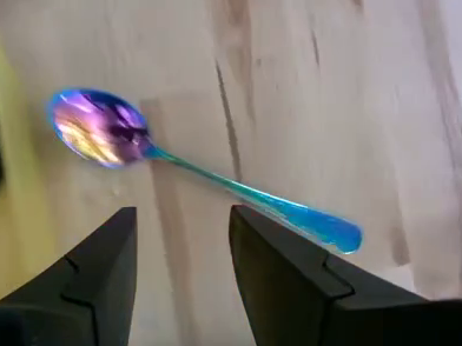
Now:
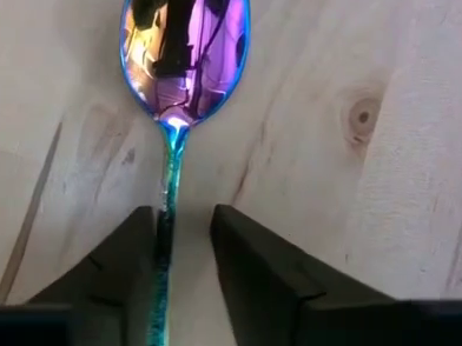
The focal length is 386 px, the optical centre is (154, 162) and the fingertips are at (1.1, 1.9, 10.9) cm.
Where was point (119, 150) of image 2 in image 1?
[251, 63]
